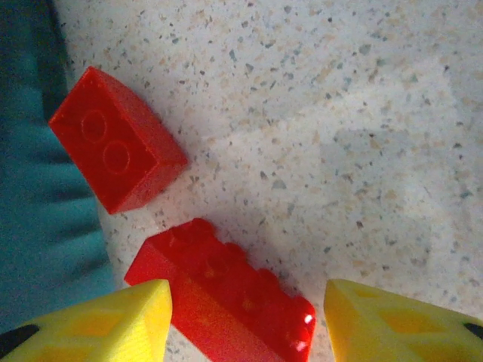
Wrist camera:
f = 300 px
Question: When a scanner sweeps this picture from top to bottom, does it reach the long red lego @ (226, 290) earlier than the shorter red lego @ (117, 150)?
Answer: No.

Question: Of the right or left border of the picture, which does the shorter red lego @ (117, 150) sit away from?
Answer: Right.

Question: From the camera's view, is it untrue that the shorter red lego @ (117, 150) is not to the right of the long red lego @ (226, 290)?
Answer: No.

